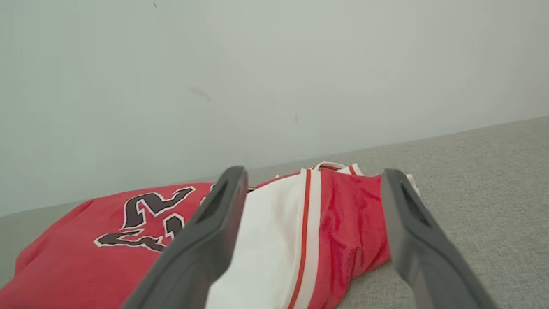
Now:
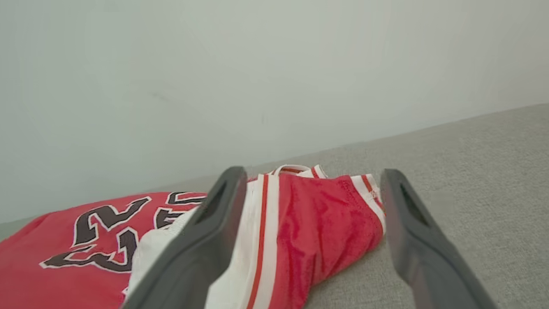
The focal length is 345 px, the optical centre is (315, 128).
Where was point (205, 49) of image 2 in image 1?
[242, 47]
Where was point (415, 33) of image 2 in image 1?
[449, 36]
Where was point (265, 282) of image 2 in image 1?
[308, 271]
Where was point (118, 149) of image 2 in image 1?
[155, 141]
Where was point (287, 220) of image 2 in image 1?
[329, 214]
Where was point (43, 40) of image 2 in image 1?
[90, 34]
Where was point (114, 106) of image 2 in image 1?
[153, 100]
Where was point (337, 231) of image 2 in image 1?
[375, 228]
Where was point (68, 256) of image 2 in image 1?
[119, 237]
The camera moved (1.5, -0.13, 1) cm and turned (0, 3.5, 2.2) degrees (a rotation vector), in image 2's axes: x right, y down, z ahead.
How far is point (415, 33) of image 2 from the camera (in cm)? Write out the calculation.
Same point in image 1: (449, 36)
Lens distortion: small
Corrected for the turn = (449, 36) rotated by (0, -3.5, -2.2) degrees = (422, 33)
Parallax in x = 422 − 415 = 7 px, too small to triangulate
Estimated depth ≈ 54.3 cm
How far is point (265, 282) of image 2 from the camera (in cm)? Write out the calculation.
Same point in image 1: (308, 271)
Lens distortion: small
Corrected for the turn = (308, 271) rotated by (0, -3.5, -2.2) degrees = (292, 272)
Parallax in x = 292 − 265 = 27 px
Pixels from centre = 292 − 315 = -23 px
Depth = (focal length × move right − pixels from centre × move ahead) ÷ parallax = (345 × 1.5 − (-23) × 1) ÷ 27 = (517.5 − (-23)) ÷ 27 = 540.5 ÷ 27 = 20.0 cm
